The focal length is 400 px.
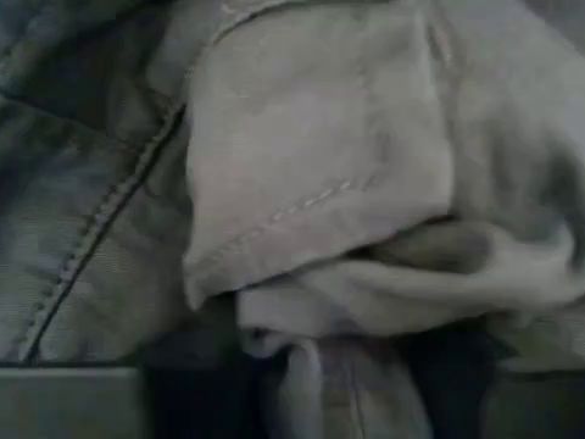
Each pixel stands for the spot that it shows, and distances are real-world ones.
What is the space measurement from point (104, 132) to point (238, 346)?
0.081 metres

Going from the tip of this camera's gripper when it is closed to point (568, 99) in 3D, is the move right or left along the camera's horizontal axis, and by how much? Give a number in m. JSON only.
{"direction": "right", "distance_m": 0.045}

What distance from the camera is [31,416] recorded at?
0.033 meters

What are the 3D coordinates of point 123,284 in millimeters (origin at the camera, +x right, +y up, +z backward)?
(-47, -18, -109)

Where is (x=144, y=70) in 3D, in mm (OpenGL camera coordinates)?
(-44, 45, -117)

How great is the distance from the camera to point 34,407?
33 millimetres

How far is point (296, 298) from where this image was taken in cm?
7.6

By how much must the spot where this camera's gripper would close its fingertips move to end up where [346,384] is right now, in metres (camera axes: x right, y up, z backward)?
(0.001, -0.014, 0.033)

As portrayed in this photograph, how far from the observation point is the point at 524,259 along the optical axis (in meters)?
0.069

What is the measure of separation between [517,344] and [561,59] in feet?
0.194

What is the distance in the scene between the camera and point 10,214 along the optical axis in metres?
0.109

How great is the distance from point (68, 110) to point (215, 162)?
0.064 meters

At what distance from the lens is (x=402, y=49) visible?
0.074 meters

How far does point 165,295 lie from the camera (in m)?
0.112

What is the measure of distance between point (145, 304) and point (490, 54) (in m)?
0.104

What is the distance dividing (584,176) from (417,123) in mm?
34

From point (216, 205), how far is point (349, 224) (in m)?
0.028

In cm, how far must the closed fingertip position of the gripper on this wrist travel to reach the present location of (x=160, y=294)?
4.8

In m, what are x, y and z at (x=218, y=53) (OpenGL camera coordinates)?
(-0.016, 0.036, -0.085)

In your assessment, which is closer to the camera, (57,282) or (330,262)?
(330,262)

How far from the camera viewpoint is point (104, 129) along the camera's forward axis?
11.6cm

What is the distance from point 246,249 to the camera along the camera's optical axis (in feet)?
0.250

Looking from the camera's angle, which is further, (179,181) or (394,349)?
(179,181)

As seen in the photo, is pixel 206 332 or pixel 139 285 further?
pixel 139 285
